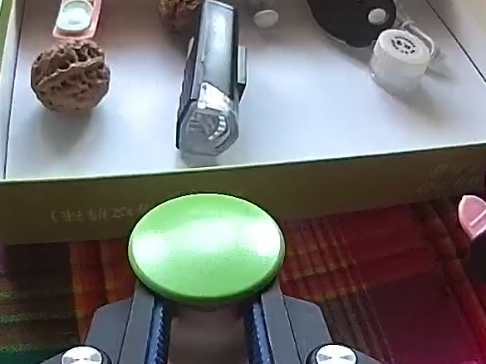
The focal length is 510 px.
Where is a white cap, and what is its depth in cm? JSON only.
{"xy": [400, 61], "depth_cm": 22.0}
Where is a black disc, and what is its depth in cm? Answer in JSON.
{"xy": [351, 6], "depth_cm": 24.5}
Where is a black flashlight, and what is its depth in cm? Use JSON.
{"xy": [210, 81], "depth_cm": 18.2}
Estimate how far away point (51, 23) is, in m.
0.237
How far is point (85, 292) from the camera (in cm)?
15.5
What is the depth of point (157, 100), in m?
0.212
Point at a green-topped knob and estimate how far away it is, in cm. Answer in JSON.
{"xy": [206, 248], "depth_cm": 10.6}
